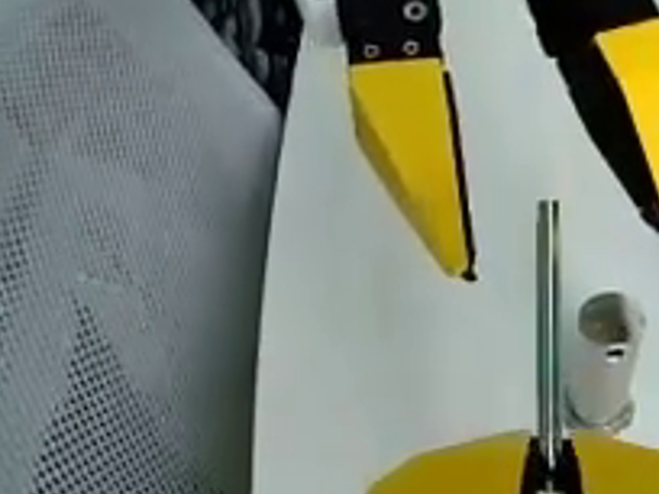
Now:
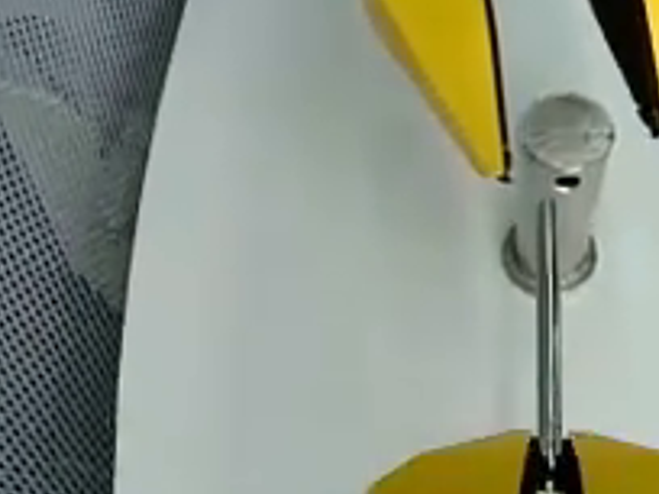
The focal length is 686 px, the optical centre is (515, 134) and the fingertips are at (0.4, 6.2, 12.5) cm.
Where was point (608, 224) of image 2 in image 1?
[641, 388]
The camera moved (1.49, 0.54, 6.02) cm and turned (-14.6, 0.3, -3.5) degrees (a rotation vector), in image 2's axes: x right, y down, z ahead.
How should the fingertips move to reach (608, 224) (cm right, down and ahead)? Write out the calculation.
In image 1: (641, 388)
Lens distortion: too large to triangulate
Estimated depth: about 19.9 cm
Right of the camera = (x - centre x) * depth / focal length = (608 - 515) * 19.9 / 686 = 2.7 cm
Down from the camera = (y - centre y) * depth / focal length = (224 - 134) * 19.9 / 686 = 2.6 cm
From the fingertips = (right, down, depth) - fingertips = (2.7, 2.6, 19.9) - (0.4, 6.2, 12.5) = (2.3, -3.6, 7.4) cm
Would closing now pinch that exact spot? no
